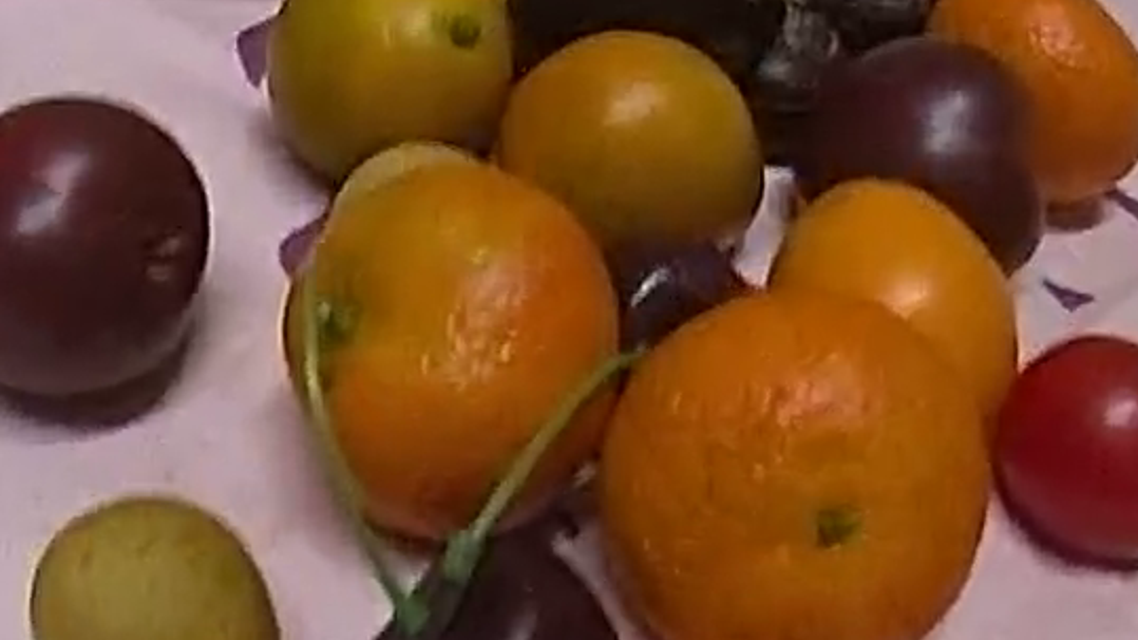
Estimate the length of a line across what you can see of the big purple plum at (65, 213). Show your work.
Physical size ≈ 4.0 cm
Edges: (26, 408), (89, 95)
Size in the image = sqrt((89 - 26)^2 + (408 - 95)^2) = 319 px
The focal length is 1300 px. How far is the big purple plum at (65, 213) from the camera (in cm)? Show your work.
Depth = focal length * physical size / size in the image = 1300 * 4.0 / 319 = 16.3 cm
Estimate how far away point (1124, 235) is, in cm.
21.7
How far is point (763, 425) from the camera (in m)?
0.129
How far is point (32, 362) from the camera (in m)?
0.155
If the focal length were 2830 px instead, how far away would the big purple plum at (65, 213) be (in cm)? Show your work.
Depth = focal length * physical size / size in the image = 2830 * 4.0 / 319 = 35.5 cm
